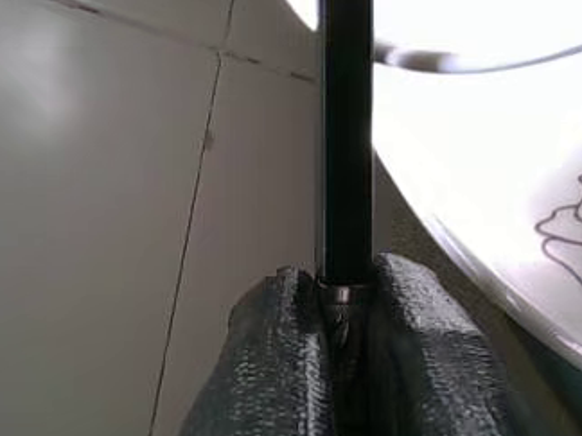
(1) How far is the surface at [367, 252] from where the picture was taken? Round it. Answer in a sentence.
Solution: The camera is 10 centimeters from the surface at [367, 252].
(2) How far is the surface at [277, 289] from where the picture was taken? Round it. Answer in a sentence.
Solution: The camera is 9 centimeters from the surface at [277, 289].
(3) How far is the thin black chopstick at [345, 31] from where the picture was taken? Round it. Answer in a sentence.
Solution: The camera is 10 centimeters from the thin black chopstick at [345, 31].
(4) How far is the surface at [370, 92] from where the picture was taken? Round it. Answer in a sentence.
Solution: The camera is 10 centimeters from the surface at [370, 92].
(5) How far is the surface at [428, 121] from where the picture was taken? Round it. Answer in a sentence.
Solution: The camera is 14 centimeters from the surface at [428, 121].
